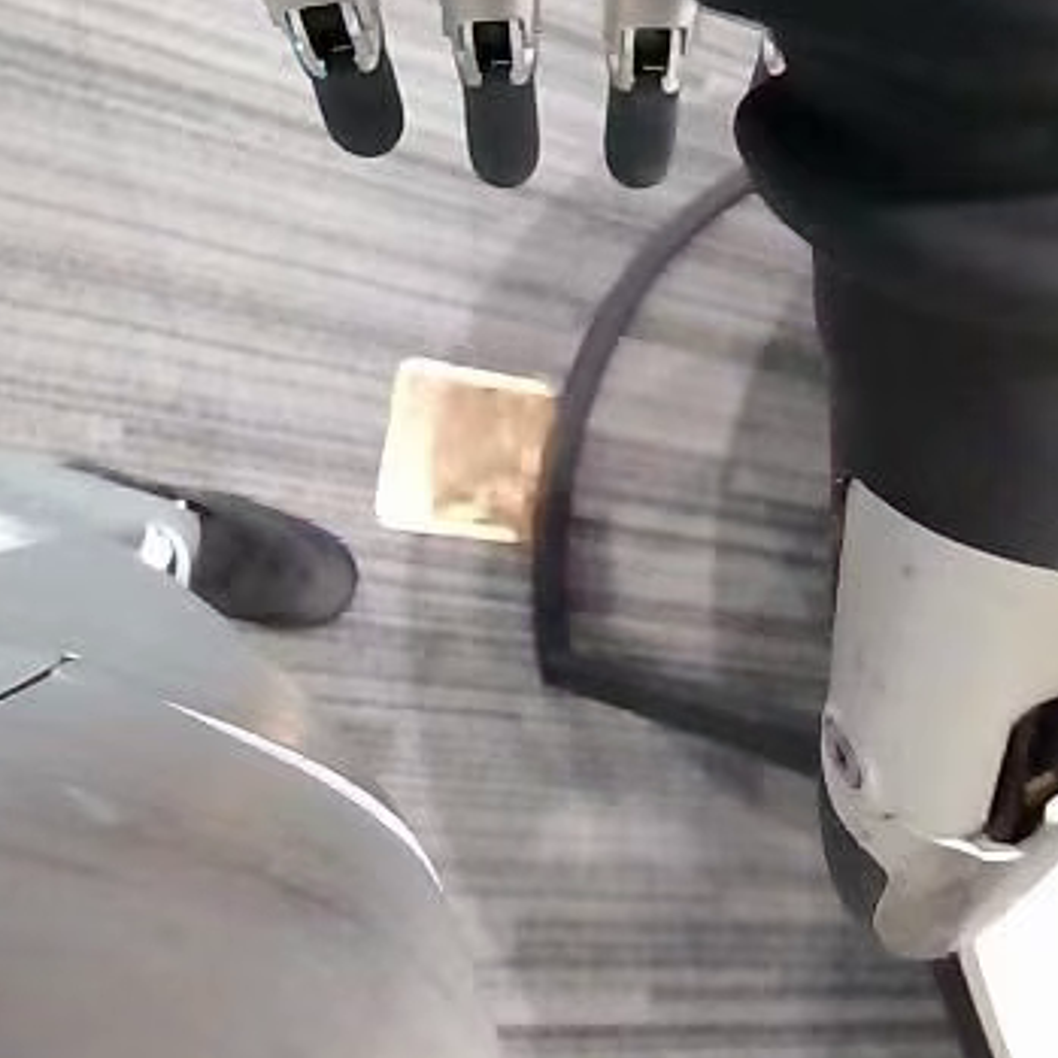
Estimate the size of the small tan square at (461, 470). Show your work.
Actual size ≈ 10.2 cm
Opposite edges: (452, 535), (478, 367)
Size in pixels = √((478 - 452)² + (535 - 367)²) = 170 px
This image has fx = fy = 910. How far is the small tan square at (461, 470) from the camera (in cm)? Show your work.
Distance = focal length × actual size / size in pixels = 910 × 10.2 / 170 = 54.6 cm
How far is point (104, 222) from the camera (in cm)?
50.9
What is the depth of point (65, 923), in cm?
9.2
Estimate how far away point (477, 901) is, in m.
0.498
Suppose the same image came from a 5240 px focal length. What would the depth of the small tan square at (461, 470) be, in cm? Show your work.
Distance = focal length × actual size / size in pixels = 5240 × 10.2 / 170 = 314.4 cm
